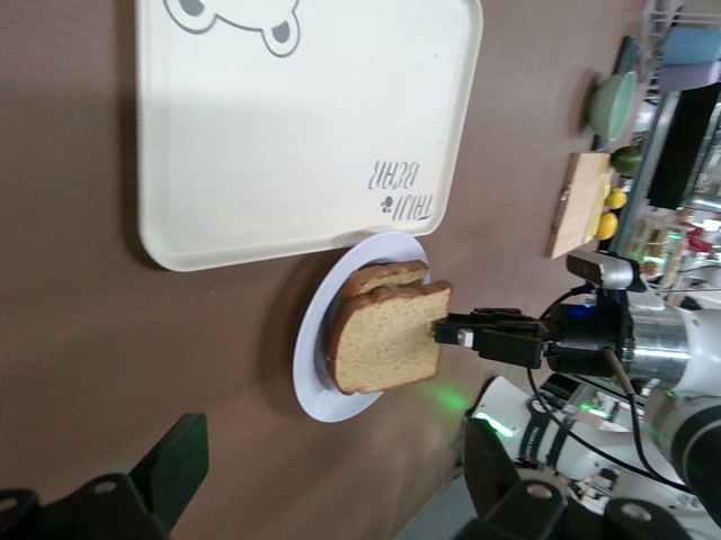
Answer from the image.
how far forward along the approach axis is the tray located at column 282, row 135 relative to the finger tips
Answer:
0.195 m more.
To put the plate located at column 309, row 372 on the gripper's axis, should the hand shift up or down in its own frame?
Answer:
You'd move down.
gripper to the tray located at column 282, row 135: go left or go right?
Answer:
The answer is left.
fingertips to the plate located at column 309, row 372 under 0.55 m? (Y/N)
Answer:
Y
